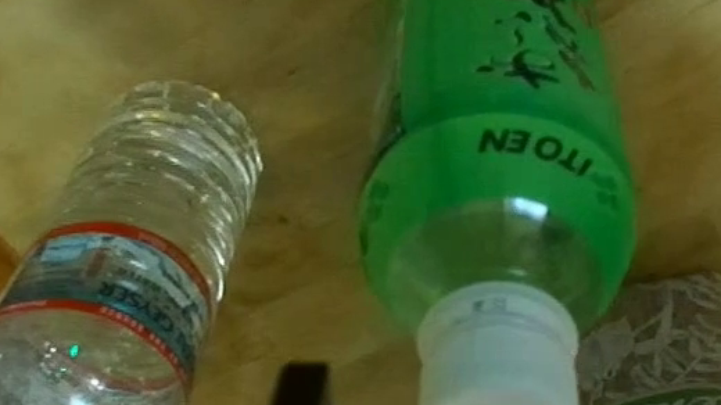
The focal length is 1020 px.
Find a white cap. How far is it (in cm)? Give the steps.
Pixel: (501, 330)
Edge pixels: (420, 389), (576, 384)
Size in pixels = sqrt((576 - 420)^2 + (389 - 384)^2) = 156 px
True size ≈ 2.8 cm
Depth = focal length * true size / size in pixels = 1020 * 2.8 / 156 = 18.3 cm
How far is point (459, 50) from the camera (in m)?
0.244
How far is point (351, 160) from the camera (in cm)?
39.8
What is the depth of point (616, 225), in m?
0.219
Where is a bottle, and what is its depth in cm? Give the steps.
Pixel: (70, 393)
Edge pixels: (15, 277), (196, 355)
Size in pixels = sqrt((196 - 15)^2 + (355 - 277)^2) = 197 px
True size ≈ 5.5 cm
Depth = focal length * true size / size in pixels = 1020 * 5.5 / 197 = 28.5 cm
